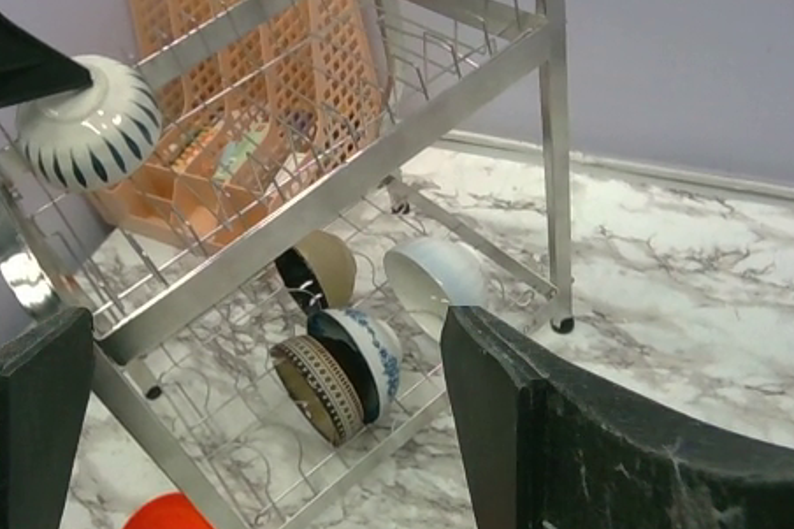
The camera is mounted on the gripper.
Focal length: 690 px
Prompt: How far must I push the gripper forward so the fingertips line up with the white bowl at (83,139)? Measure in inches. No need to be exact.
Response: 11 in or so.

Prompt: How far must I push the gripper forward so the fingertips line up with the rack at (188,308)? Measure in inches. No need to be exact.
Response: 6 in or so.

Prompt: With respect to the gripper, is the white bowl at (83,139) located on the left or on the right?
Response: Left for the white bowl at (83,139).

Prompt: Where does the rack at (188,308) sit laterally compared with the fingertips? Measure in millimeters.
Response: Roughly 57 mm left.

